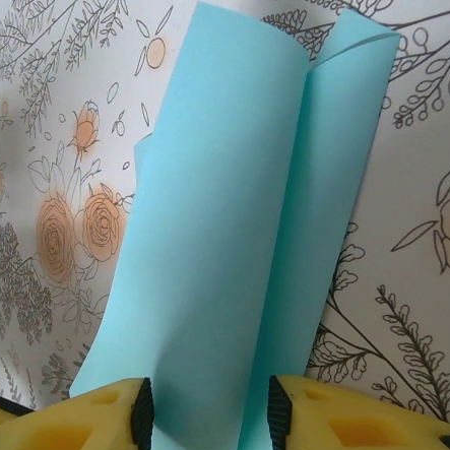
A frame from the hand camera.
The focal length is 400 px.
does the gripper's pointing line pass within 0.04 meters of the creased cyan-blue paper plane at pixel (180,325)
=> yes
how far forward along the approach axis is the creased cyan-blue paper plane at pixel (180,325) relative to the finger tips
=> approx. 0.005 meters
